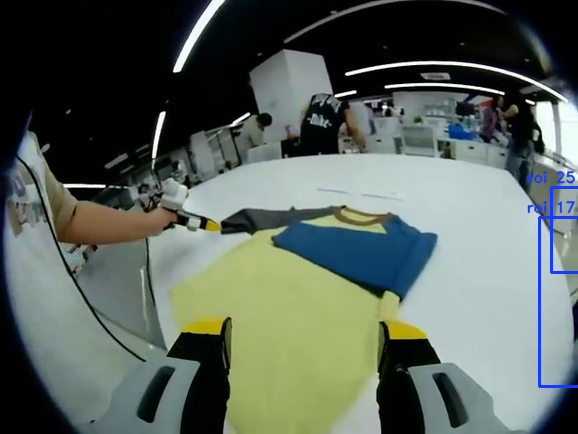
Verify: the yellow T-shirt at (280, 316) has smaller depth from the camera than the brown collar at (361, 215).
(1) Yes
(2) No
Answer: (1)
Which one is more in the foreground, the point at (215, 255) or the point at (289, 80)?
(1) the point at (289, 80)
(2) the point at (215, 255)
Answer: (2)
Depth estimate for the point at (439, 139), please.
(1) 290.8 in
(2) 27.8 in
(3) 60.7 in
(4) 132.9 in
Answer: (3)
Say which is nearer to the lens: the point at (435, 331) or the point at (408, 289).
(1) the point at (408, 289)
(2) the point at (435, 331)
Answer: (2)
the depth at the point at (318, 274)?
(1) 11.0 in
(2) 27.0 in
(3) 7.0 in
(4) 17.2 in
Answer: (1)
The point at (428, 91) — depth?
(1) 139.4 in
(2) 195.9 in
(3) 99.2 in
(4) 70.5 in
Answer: (1)
